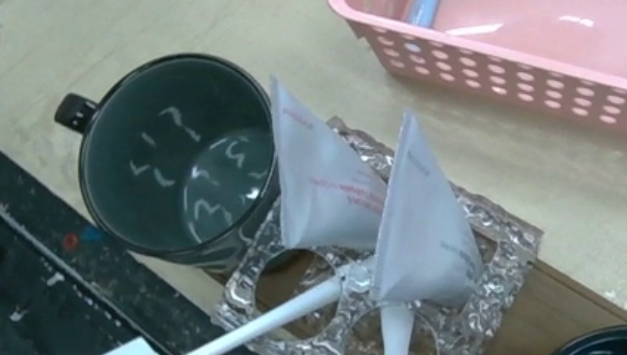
Q1. What depth does the camera see point (583, 229) at?
A1. Around 0.329 meters.

Q2. What's the distance from my viewpoint to point (323, 146)?
A2. Around 0.195 meters.

Q3. How far is point (299, 59) from where the picture was taken?
A3. Around 0.407 meters.

Q4. Which of these is closer to the viewer: point (536, 124) or point (446, 286)?
A4. Point (446, 286).

Q5. How far apart, point to point, are point (214, 180) and point (140, 199)?
A5. Around 0.052 meters.

